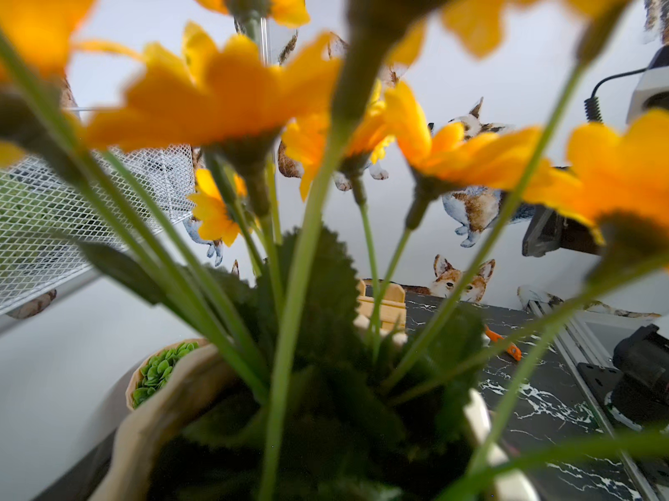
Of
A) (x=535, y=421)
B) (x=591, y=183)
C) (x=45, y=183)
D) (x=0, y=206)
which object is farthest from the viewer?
(x=535, y=421)

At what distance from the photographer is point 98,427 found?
38.0 cm

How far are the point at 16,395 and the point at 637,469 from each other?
80.7 centimetres

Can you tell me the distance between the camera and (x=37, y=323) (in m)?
0.296

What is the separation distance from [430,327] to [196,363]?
0.067 meters

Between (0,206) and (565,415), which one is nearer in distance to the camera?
(0,206)

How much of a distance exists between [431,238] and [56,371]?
0.775 m

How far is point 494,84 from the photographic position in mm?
650

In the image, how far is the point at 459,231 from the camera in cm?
76.0

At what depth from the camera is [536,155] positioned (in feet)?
0.220

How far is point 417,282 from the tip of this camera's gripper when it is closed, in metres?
0.788

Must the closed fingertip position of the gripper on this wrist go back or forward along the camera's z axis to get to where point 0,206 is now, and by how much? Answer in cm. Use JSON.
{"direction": "forward", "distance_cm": 7.6}

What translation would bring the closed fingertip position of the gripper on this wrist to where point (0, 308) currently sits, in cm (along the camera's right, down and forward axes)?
(-23.2, -0.9, 8.6)

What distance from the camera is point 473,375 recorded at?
0.259 ft

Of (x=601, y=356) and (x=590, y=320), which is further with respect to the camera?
(x=590, y=320)

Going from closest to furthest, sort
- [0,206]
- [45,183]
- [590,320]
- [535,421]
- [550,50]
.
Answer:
[0,206]
[45,183]
[535,421]
[550,50]
[590,320]

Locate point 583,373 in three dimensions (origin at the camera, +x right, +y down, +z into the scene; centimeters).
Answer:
(47.0, 21.8, 57.9)

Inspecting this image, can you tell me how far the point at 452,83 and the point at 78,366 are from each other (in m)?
0.851

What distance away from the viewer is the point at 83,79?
1.055ft

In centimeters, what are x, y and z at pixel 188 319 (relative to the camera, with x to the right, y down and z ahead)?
(-3.5, 1.5, 6.4)

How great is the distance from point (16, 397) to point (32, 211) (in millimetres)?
237

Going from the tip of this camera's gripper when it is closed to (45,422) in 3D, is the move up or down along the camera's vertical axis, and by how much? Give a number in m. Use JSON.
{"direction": "down", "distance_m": 0.146}

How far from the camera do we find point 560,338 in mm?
673

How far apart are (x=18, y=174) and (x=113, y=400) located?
35.8 cm

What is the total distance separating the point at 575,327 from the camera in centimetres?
69.8

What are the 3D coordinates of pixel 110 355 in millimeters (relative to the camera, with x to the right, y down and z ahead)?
(-330, 145, 388)

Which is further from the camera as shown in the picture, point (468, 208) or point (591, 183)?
point (468, 208)
